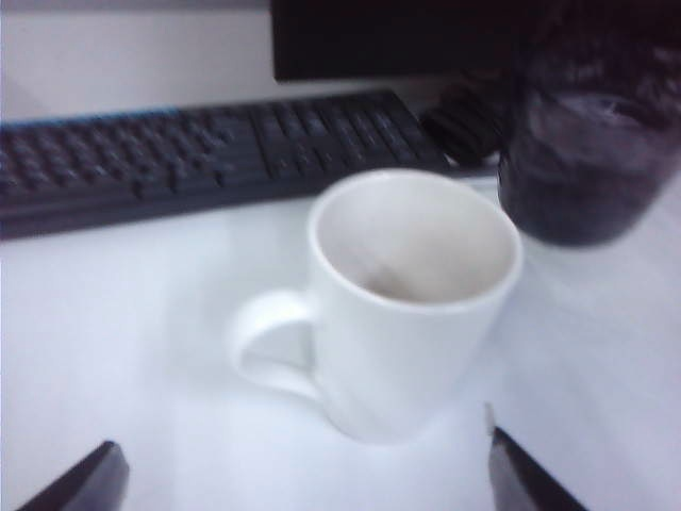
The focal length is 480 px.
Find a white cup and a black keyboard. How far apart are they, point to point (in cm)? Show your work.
White cup: at (414, 308), depth ≈ 16.4 cm
Black keyboard: at (160, 160), depth ≈ 38.5 cm
Difference across the image ≈ 19.6 cm
Depth difference = 38.5 − 16.4 = 22.1 cm
Total distance = √(difference across the image² + depth difference²) = √(19.6² + 22.1²) = 29.5 cm
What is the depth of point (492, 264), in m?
0.205
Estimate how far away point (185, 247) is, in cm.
34.7
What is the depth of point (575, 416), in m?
0.274
